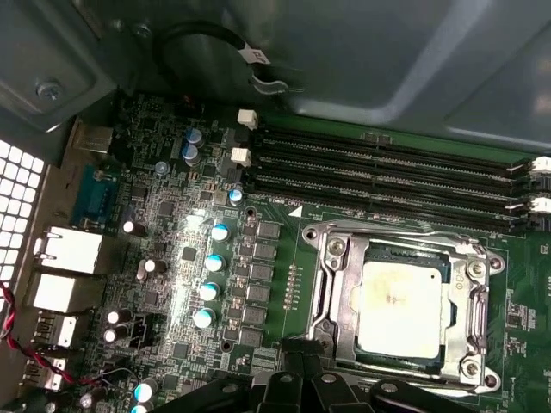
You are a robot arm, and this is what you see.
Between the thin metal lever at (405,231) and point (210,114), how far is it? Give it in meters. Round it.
0.12 meters
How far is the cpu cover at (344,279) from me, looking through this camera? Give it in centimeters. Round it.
16 centimeters
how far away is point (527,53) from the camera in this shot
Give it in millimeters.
117 millimeters
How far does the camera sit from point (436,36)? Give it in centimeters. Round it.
12 centimeters
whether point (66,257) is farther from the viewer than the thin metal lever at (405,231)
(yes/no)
No
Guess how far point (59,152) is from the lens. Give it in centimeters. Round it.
15 centimeters
